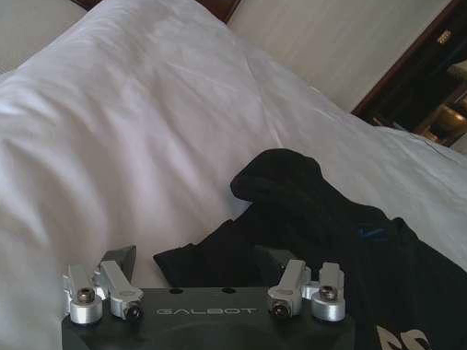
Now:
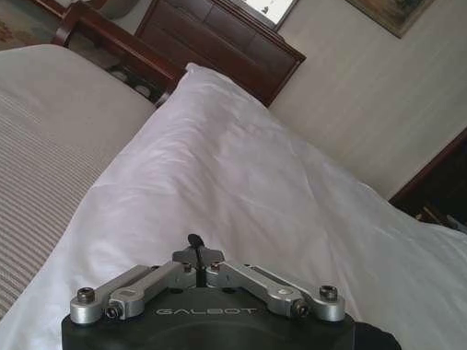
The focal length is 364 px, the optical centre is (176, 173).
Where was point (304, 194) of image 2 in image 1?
[241, 72]
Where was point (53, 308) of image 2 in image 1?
out of view
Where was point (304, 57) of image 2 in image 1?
out of view
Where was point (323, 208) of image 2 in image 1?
[262, 86]
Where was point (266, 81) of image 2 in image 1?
[219, 0]
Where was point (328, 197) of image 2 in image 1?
[269, 82]
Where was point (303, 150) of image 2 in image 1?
[248, 48]
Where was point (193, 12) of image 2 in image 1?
out of view
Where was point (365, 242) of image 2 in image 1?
[303, 116]
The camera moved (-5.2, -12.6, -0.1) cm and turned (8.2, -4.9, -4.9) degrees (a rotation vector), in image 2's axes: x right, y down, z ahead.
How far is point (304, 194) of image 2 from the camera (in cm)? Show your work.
In image 1: (241, 72)
Lens distortion: small
Without the rotation = (241, 72) rotated by (-8.2, 4.9, 4.9) degrees = (278, 132)
Disparity in y = 132 − 194 = -62 px
Pixels from centre = 132 − 173 = -41 px
Depth = (focal length × move down − pixels from centre × move ahead) / disparity = (364 × (-12.6) − (-41) × (-0.1)) / (-62) = (-4586.4 − 4.1) / (-62) = -4590.5 / (-62) = 74.0 cm
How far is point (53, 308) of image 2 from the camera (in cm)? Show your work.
In image 1: out of view, so can't triangulate
Depth ≈ 29.8 cm
